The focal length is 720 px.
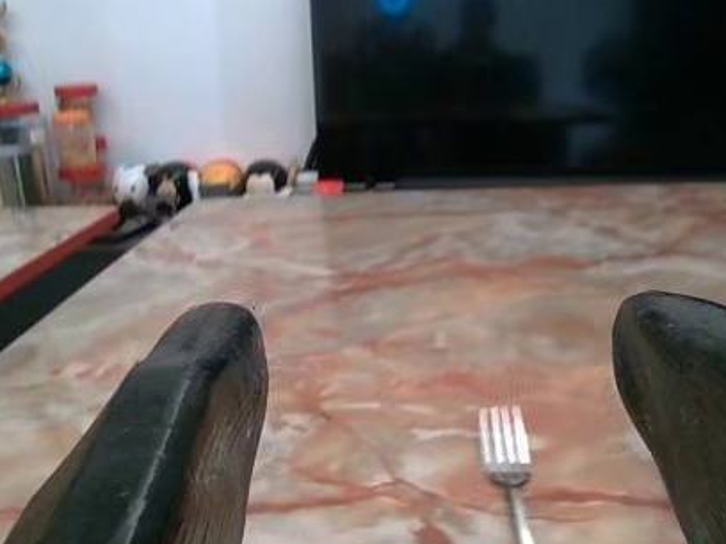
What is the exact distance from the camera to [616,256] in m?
0.680

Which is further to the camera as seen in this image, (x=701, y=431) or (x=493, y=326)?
(x=493, y=326)

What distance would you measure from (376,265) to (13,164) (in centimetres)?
99.8

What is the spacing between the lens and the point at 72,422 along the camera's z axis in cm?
42.5

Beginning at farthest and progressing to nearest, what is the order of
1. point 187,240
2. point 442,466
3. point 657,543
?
point 187,240
point 442,466
point 657,543

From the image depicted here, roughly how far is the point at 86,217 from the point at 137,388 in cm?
94.4

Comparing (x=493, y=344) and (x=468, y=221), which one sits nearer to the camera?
(x=493, y=344)

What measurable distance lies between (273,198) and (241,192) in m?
0.612

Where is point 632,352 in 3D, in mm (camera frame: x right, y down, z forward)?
(37, 11, 98)

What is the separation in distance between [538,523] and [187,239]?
60.1 centimetres

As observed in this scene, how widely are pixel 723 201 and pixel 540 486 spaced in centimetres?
67.2

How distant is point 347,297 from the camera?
0.606 metres

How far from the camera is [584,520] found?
0.316m

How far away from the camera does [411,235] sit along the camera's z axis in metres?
0.786

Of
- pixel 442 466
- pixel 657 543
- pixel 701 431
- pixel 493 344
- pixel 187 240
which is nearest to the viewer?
pixel 701 431

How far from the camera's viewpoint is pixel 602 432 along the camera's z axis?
1.255 feet

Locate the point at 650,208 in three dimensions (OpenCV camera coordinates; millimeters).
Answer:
(347, -76, 863)

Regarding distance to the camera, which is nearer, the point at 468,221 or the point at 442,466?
the point at 442,466

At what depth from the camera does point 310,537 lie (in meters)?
0.316

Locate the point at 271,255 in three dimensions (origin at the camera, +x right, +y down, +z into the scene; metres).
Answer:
(-0.094, -0.017, 0.745)

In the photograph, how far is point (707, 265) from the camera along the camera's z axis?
2.116ft

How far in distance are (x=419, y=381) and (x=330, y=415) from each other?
67 mm

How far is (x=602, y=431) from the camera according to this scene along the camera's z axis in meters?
0.384
